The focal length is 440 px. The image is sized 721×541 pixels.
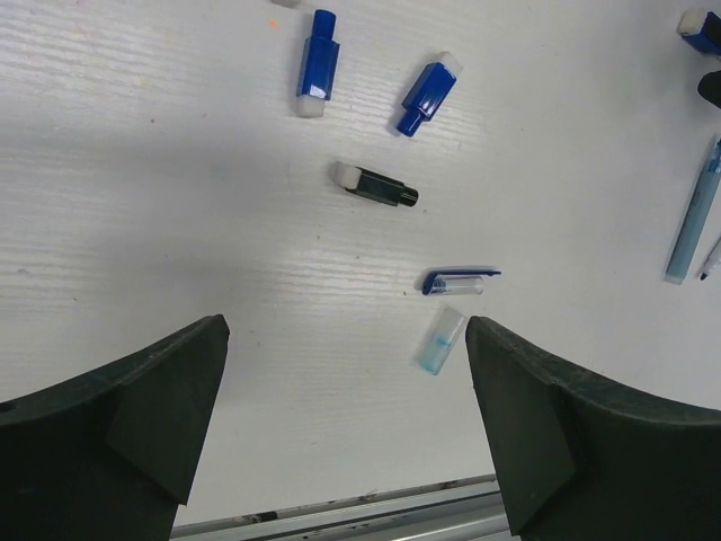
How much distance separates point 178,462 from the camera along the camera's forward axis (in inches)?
4.43

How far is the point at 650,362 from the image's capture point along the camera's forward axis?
1.135 ft

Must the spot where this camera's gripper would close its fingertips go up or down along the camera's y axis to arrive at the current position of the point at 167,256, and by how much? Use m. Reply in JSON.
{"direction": "up", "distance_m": 0.025}

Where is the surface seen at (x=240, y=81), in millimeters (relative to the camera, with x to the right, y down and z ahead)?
(-49, -78, 175)

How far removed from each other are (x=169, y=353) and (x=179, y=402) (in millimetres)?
14

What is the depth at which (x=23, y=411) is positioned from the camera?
2.84 inches

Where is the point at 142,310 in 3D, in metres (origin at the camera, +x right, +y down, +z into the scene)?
(-0.095, 0.014, 0.187)

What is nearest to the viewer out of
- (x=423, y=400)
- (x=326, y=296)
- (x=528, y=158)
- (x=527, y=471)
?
(x=527, y=471)

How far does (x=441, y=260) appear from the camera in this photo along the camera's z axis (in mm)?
240

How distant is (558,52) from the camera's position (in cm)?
22.8

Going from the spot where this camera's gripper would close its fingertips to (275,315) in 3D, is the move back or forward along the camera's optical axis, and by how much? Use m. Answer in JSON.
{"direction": "forward", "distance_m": 0.062}

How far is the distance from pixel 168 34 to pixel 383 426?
0.722 feet

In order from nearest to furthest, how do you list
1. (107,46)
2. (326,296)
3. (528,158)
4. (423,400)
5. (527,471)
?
(527,471)
(107,46)
(326,296)
(528,158)
(423,400)

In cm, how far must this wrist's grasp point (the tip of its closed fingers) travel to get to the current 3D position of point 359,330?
8.5

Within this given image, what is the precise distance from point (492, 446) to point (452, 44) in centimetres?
17.6

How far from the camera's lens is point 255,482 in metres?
0.24

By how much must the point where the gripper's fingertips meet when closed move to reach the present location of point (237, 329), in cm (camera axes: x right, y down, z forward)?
(-5.3, 0.9, 5.7)

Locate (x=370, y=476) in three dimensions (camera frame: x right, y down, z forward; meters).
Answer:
(0.004, 0.121, 0.267)

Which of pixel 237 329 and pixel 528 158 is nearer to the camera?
pixel 237 329

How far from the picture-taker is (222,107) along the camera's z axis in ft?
0.58

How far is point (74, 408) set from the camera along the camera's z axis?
2.94 inches

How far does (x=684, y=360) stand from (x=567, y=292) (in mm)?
169

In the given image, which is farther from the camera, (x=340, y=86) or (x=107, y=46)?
(x=340, y=86)

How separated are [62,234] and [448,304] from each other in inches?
7.33

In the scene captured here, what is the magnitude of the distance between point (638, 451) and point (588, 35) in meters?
0.24

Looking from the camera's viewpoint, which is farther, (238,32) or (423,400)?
(423,400)

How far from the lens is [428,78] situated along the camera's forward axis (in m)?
0.20
